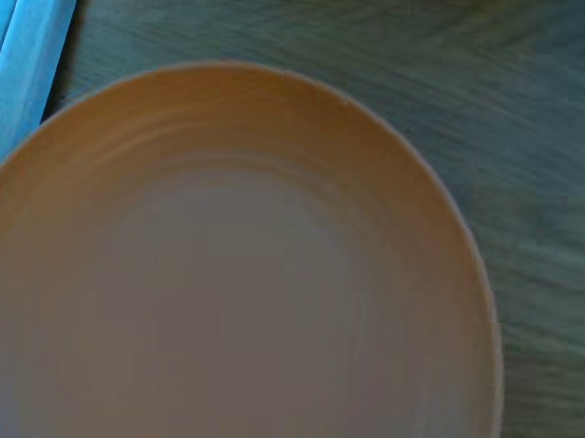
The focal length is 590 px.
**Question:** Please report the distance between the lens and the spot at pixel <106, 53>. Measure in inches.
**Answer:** 11 inches

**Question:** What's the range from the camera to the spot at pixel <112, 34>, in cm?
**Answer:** 27 centimeters

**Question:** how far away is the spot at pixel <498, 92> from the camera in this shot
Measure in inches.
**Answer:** 9 inches

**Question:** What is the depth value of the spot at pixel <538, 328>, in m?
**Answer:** 0.21 meters

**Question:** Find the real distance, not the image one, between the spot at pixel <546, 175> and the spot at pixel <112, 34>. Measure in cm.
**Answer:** 20 centimeters

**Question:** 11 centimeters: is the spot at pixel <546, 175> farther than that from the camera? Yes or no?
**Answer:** yes

